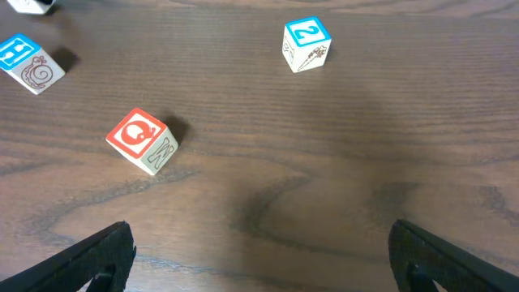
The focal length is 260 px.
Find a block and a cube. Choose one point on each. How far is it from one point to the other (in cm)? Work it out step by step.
Block: at (306, 39), depth ≈ 20.8 cm
Cube: at (27, 63), depth ≈ 20.4 cm
Difference in the image plane ≈ 22.0 cm
Depth difference = 20.8 − 20.4 = 0.4 cm
Straight-line distance = √(difference in the image plane² + depth difference²) = √(22.0² + 0.4²) = 22.0 cm
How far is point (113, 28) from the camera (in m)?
0.257
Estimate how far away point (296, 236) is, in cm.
17.3
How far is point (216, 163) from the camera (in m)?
0.195
